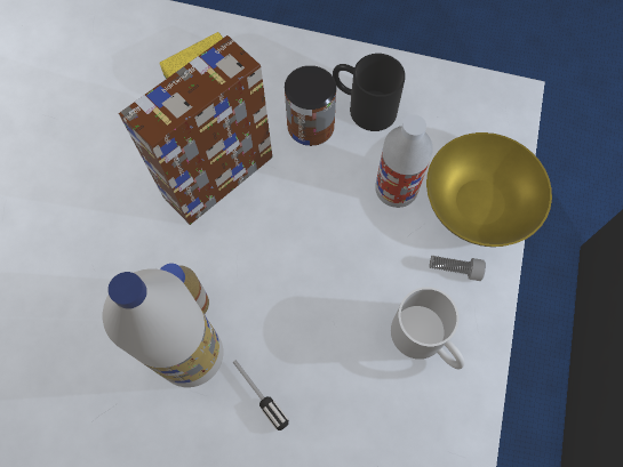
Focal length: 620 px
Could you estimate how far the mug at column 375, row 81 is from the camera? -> ~97.7 cm
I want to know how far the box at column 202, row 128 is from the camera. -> ~75.5 cm
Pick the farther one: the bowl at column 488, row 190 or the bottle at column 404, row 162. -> The bowl
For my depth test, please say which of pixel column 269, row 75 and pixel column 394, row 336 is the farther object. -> Pixel column 269, row 75
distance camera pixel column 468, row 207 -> ~92.4 cm
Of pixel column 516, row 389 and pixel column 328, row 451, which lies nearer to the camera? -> Pixel column 328, row 451
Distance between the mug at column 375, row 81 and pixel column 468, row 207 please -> ~24.8 cm
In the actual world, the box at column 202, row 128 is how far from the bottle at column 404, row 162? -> ~25.9 cm
